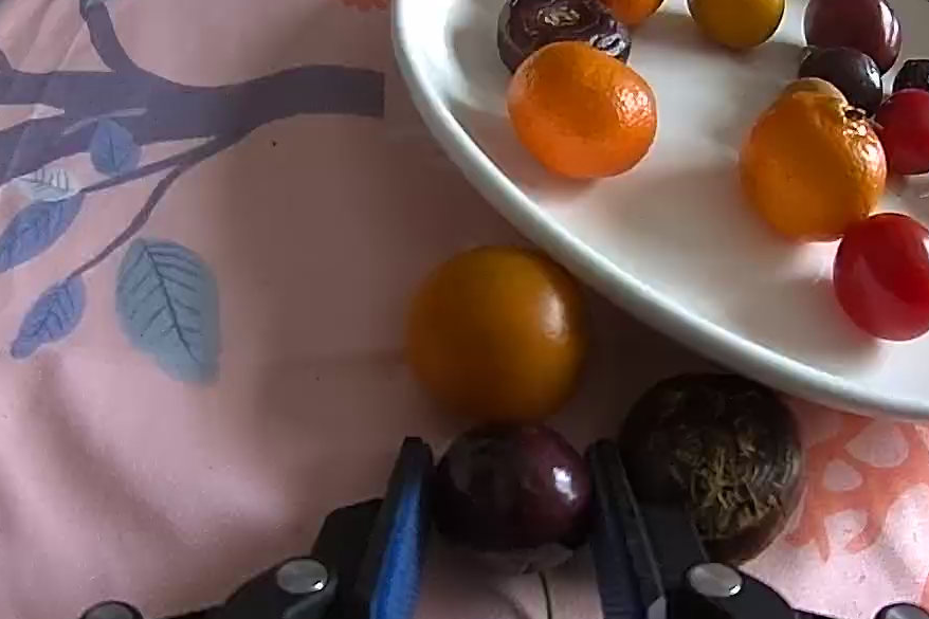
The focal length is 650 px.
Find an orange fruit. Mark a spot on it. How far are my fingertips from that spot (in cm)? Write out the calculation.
Where the fingertips would meet: pixel (503, 460), depth ~ 13.1 cm
Orange fruit: pixel (495, 328), depth ~ 11.3 cm
Ahead = object depth - fingertip depth = 11.3 - 13.1 = -1.8 cm
Right of the fingertips ~ -0.1 cm
Down from the fingertips ~ -2.8 cm
Total distance = sqrt(ahead**2 + right**2 + down**2) = sqrt((-1.8)**2 + (-0.1)**2 + (-2.8)**2) = 3.3 cm
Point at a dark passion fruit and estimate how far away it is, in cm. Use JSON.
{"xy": [536, 17], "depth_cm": 18.0}
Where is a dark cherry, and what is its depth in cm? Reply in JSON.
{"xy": [849, 13], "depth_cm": 19.9}
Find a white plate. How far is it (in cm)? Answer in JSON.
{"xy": [666, 237], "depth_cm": 16.1}
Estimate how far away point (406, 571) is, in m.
0.090
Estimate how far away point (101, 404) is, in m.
0.122
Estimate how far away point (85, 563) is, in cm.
10.3
